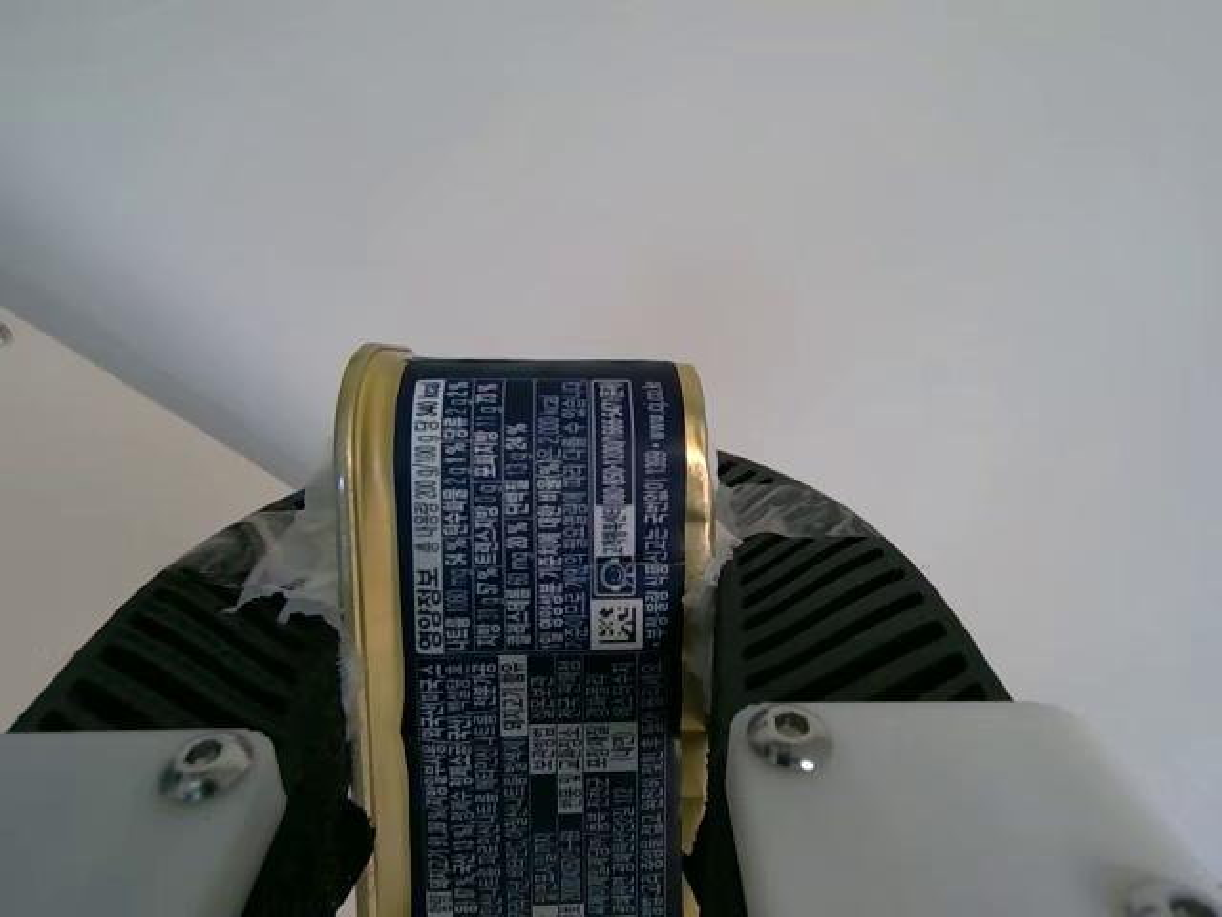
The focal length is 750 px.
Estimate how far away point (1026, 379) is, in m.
0.59
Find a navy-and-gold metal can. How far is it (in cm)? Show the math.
Position in the image: (527, 497)
Edges: (352, 631), (682, 631)
Span in pixels = 682 - 352 = 330 px
Physical span ≈ 4.3 cm
Depth = focal length × physical span / span in pixels = 750 × 4.3 / 330 = 9.8 cm
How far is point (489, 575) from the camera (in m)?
0.10
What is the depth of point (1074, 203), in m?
0.53
